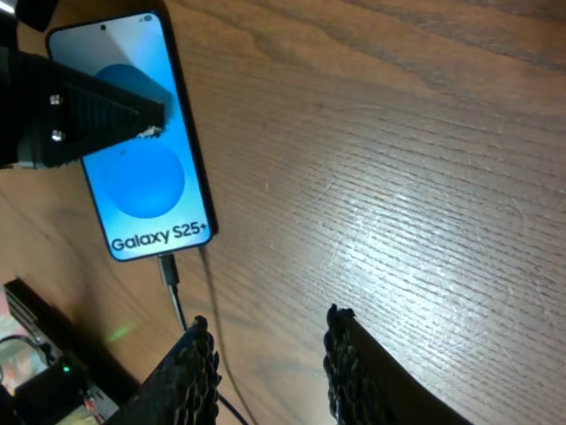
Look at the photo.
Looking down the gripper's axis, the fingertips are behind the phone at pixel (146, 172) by 17.9 centimeters.
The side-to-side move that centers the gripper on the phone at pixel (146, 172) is 7.7 centimeters to the left.
